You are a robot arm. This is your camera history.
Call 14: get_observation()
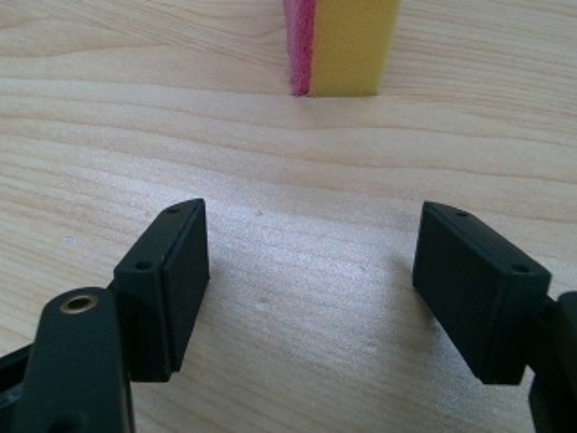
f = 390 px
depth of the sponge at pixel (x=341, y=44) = 12.3 centimeters
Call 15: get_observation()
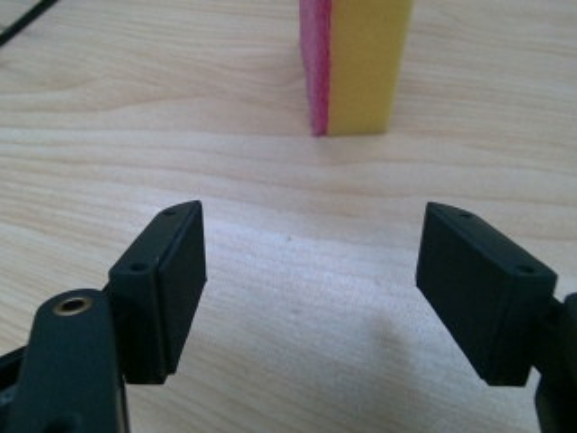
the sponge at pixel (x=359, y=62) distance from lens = 13.6 centimeters
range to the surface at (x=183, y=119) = 17.5 centimeters
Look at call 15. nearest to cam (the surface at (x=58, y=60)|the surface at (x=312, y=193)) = the surface at (x=312, y=193)
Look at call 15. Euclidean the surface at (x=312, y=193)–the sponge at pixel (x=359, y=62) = 5.0 centimeters
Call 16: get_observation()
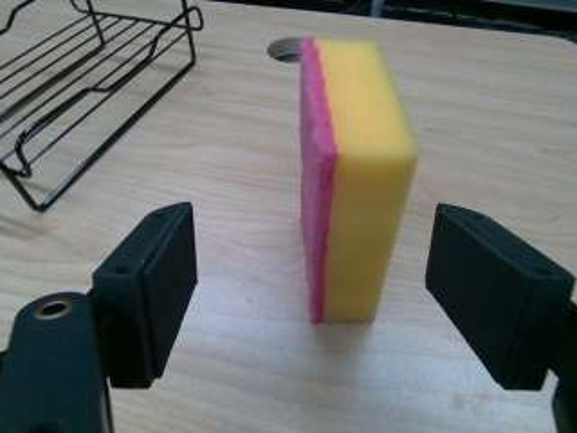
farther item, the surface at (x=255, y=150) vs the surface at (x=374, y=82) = the surface at (x=255, y=150)
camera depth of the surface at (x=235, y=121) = 30.0 centimeters
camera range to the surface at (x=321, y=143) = 11.7 centimeters
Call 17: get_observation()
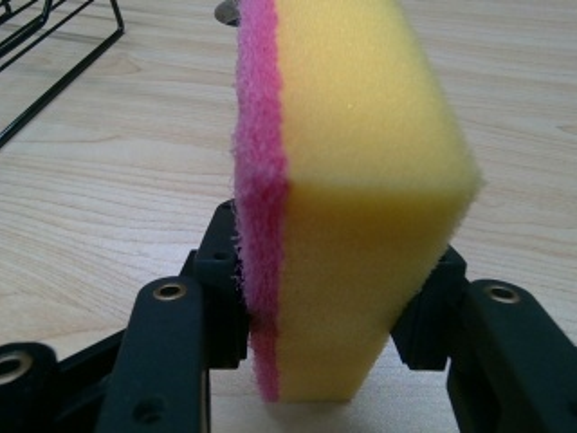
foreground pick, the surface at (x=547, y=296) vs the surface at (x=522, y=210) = the surface at (x=547, y=296)
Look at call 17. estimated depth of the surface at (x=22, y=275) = 16.5 centimeters
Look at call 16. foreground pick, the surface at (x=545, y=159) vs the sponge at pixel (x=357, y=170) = the sponge at pixel (x=357, y=170)
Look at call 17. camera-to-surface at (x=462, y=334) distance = 7.4 centimeters
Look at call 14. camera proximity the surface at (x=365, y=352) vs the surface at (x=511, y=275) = the surface at (x=511, y=275)
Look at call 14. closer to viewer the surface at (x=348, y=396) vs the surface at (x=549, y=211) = the surface at (x=348, y=396)
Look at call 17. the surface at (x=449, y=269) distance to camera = 7.6 centimeters
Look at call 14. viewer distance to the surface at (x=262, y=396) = 9.5 centimeters
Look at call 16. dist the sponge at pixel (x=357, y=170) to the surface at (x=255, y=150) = 17.0 centimeters
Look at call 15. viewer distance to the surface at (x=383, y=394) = 11.3 centimeters
